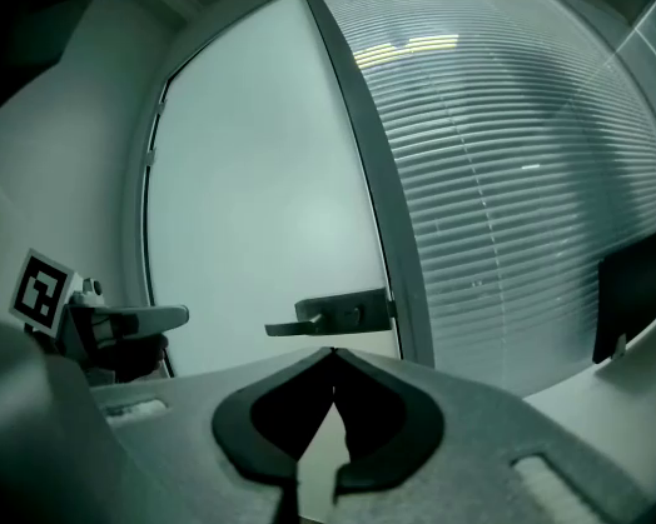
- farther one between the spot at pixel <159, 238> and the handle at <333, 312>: The spot at pixel <159, 238>.
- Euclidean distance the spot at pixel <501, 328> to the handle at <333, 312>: 33 cm.
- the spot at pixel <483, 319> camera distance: 28 cm.
